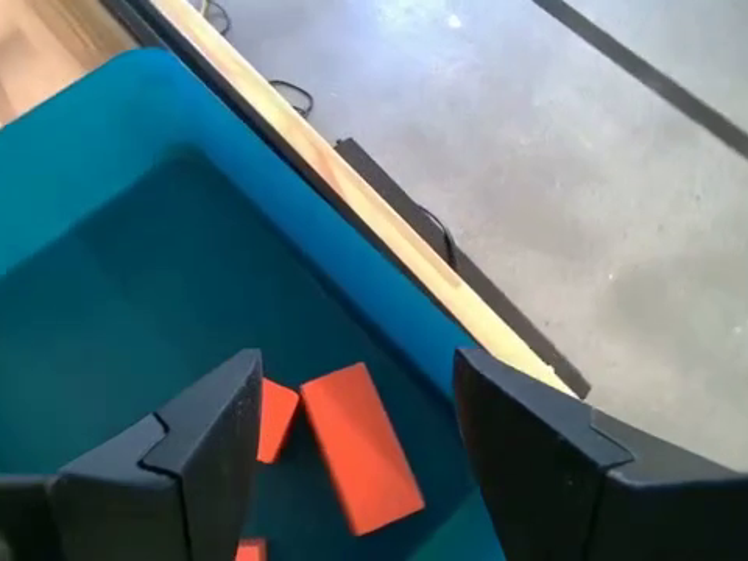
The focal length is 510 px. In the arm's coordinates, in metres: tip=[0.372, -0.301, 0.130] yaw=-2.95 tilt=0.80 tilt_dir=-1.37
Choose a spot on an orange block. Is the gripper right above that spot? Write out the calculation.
Orange block: pixel (379, 496)
Where the gripper would land: (342, 437)
Offset right in the picture ≈ 0.014 m
Offset up in the picture ≈ -0.021 m
Picture right, in the arm's axes = (cos(yaw), sin(yaw)) = (cos(-2.95), sin(-2.95)) = (-0.982, -0.190)
Picture up, in the arm's axes = (-sin(yaw), cos(yaw)) = (0.190, -0.982)
Move = offset right × picture right + offset up × picture up = 0.014 × (-0.982, -0.190) + (-0.021) × (0.190, -0.982) = (-0.018, 0.018) m
Goal = tip + move = (0.372, -0.301) + (-0.018, 0.018) = (0.354, -0.283) m
Distance to move = √((-0.018)² + 0.018²) = 0.025 m
Lined up (within 0.02 m)? 0.025 ≥ 0.02, so no
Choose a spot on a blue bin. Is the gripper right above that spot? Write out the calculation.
Blue bin: pixel (116, 248)
Where the gripper would land: (342, 437)
Offset right in the picture ≈ -0.116 m
Offset up in the picture ≈ 0.100 m
Picture right, in the arm's axes = (cos(yaw), sin(yaw)) = (cos(-2.95), sin(-2.95)) = (-0.982, -0.190)
Picture up, in the arm's axes = (-sin(yaw), cos(yaw)) = (0.190, -0.982)
Move = offset right × picture right + offset up × picture up = -0.116 × (-0.982, -0.190) + 0.100 × (0.190, -0.982) = (0.133, -0.076) m
Goal = tip + move = (0.372, -0.301) + (0.133, -0.076) = (0.505, -0.377) m
Distance to move = √(0.133² + (-0.076)²) = 0.153 m
Lined up (within 0.02 m)? 0.153 ≥ 0.02, so no
